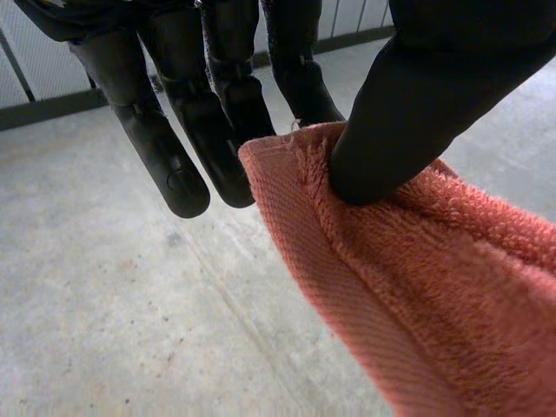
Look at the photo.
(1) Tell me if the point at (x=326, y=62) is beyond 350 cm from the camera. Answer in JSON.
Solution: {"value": false}
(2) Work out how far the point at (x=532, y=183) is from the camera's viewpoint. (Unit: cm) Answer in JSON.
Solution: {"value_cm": 119.2}
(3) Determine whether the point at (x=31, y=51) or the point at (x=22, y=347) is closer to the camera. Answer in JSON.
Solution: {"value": "point at (x=22, y=347)"}
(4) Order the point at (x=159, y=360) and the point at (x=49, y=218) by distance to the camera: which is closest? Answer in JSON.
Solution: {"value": "point at (x=159, y=360)"}
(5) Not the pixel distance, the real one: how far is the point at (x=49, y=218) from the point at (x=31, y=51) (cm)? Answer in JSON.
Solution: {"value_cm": 57.0}
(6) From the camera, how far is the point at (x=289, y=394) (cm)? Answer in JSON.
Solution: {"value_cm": 67.4}
